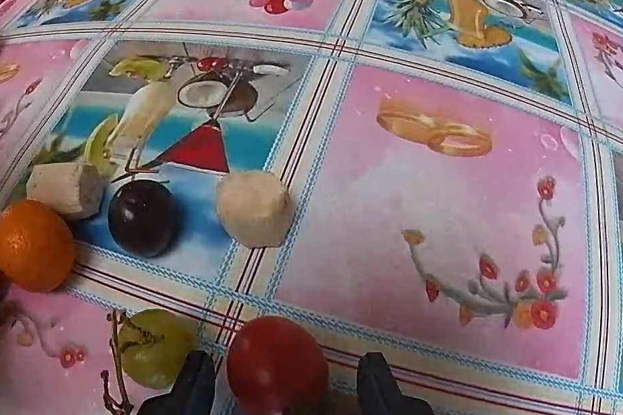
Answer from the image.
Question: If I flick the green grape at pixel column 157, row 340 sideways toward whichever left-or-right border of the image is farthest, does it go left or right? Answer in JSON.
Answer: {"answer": "right"}

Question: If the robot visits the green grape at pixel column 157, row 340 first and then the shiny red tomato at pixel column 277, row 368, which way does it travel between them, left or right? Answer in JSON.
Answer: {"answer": "right"}

